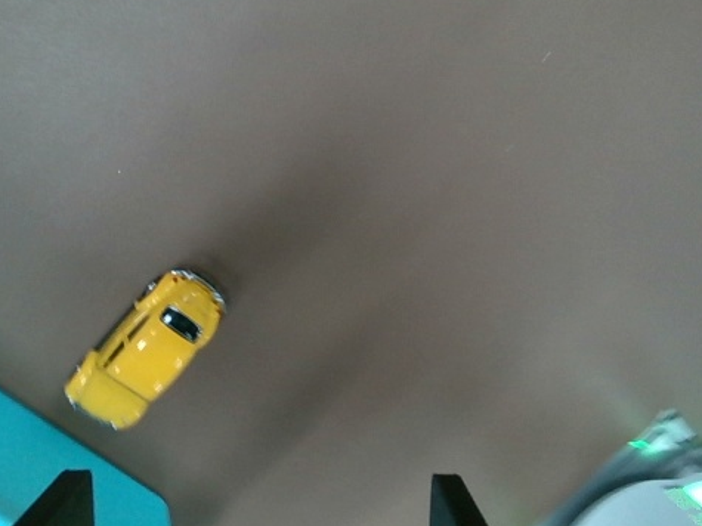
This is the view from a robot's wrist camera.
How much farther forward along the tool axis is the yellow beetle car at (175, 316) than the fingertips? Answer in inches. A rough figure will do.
6
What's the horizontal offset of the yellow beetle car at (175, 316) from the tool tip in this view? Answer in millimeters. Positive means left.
+61
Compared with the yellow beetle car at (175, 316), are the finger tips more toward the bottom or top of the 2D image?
bottom
